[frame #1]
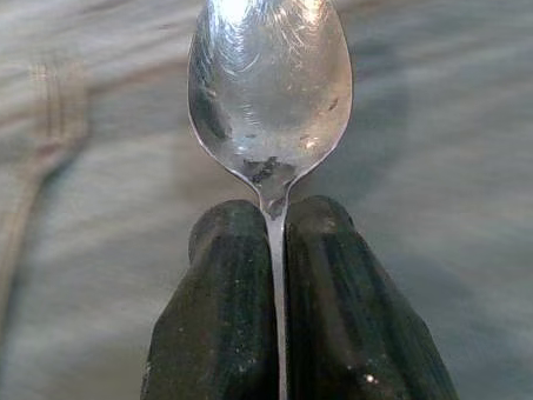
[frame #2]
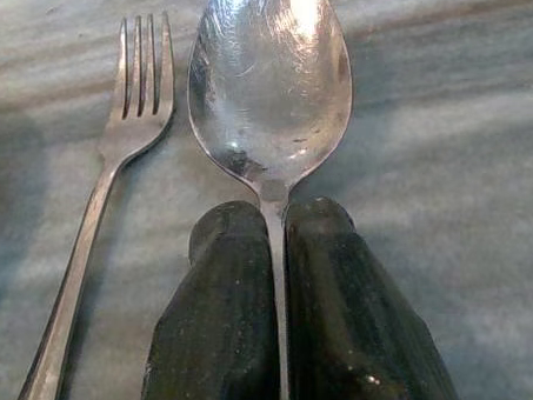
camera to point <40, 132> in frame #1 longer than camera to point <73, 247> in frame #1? yes
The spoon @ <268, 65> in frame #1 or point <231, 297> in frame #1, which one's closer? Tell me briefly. Point <231, 297> in frame #1 is nearer the lens.
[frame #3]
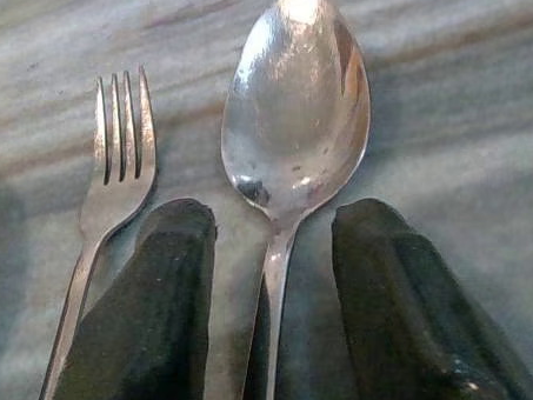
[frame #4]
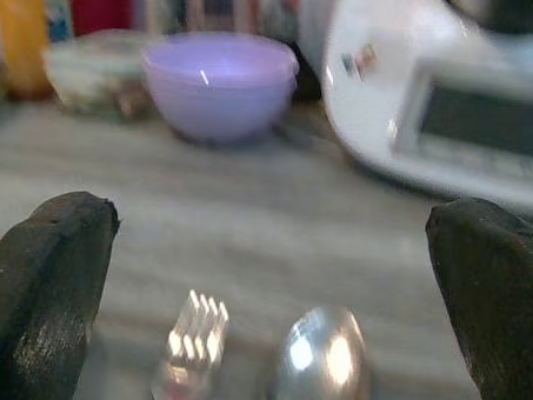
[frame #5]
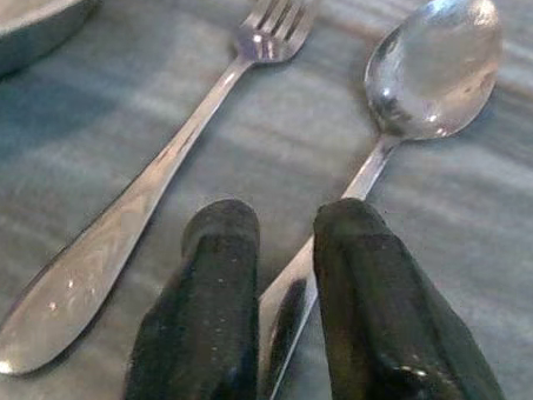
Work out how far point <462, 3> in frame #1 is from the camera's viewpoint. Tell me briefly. Approximately 5.8 in.
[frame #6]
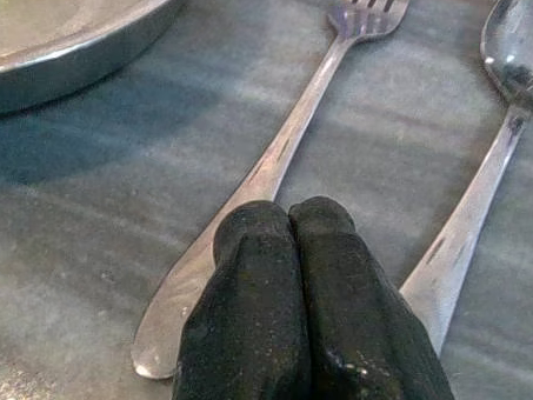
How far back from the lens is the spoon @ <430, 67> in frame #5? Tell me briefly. The depth is 6.1 in.
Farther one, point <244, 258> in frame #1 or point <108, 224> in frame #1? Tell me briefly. Point <108, 224> in frame #1 is more distant.
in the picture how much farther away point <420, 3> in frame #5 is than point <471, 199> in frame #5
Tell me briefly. It's 2.3 in farther away.
